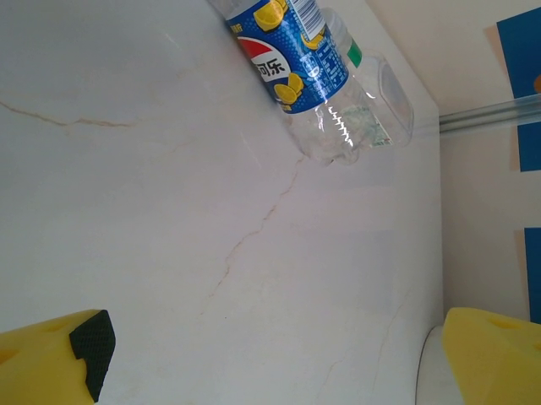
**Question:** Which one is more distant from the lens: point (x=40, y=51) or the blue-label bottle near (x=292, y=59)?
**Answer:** The blue-label bottle near (x=292, y=59) is the farther one.

